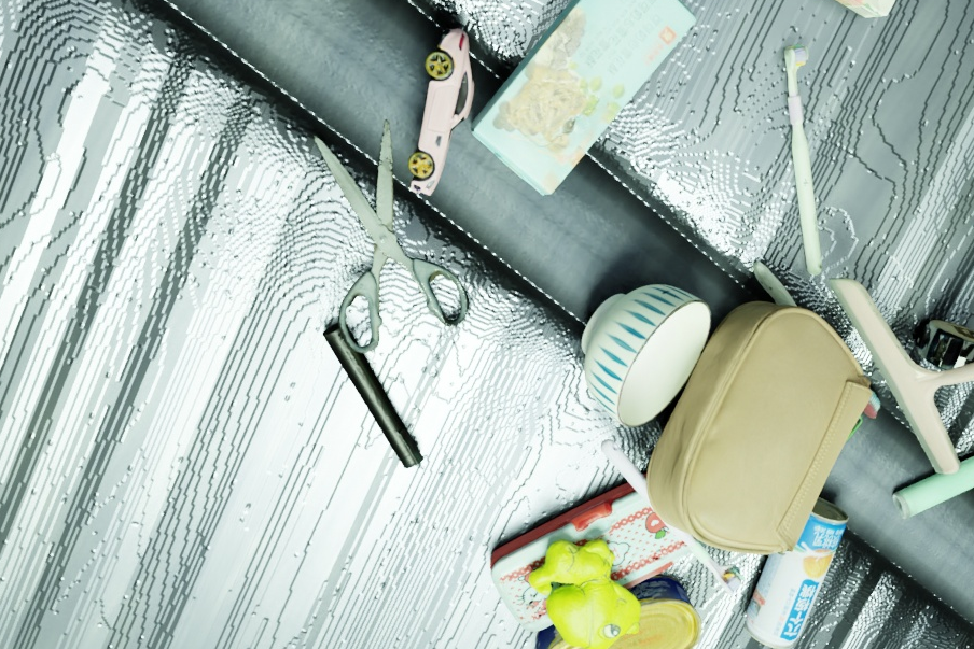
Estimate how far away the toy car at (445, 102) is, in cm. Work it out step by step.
Edges: (457, 28), (428, 196)
Real span across the line of sight: about 12.4 cm
Apparent span = sqrt((457 - 428)^2 + (196 - 28)^2) = 170 px
Focal length: about 990 px
Distance from the camera = focal length * real span / apparent span = 990 * 12.4 / 170 = 72.2 cm
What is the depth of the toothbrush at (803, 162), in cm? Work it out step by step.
Edges: (793, 46), (812, 277)
Real span across the line of sight: about 19.0 cm
Apparent span = sqrt((812 - 793)^2 + (277 - 46)^2) = 232 px
Distance from the camera = focal length * real span / apparent span = 990 * 19.0 / 232 = 81.1 cm
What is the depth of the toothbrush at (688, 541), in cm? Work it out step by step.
Edges: (602, 443), (739, 588)
Real span across the line of sight: about 16.8 cm
Apparent span = sqrt((739 - 602)^2 + (588 - 443)^2) = 199 px
Distance from the camera = focal length * real span / apparent span = 990 * 16.8 / 199 = 83.6 cm
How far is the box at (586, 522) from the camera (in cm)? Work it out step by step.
Edges: (502, 601), (658, 517)
Real span across the line of sight: about 15.3 cm
Apparent span = sqrt((658 - 502)^2 + (601 - 517)^2) = 177 px
Distance from the camera = focal length * real span / apparent span = 990 * 15.3 / 177 = 85.6 cm
